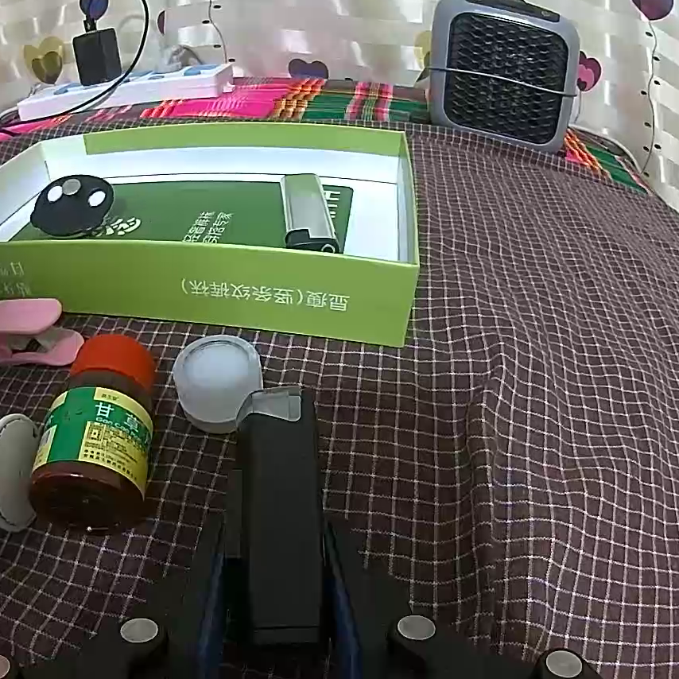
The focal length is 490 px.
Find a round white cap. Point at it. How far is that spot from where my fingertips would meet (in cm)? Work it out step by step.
Where the fingertips would meet: pixel (274, 547), depth: about 12.9 cm
Round white cap: pixel (216, 378), depth: about 14.5 cm
Forward = object depth - fingertip depth = 14.5 - 12.9 = 1.6 cm
Right of the fingertips: about -1.7 cm
Down from the fingertips: about -4.6 cm
Straight-line distance = sqrt(forward^2 + right^2 + down^2) = sqrt(1.6^2 + (-1.7)^2 + (-4.6)^2) = 5.2 cm
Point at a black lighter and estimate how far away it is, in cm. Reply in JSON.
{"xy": [278, 516], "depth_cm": 10.8}
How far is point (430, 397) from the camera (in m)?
0.157
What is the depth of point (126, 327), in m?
0.184
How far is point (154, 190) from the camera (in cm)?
26.4
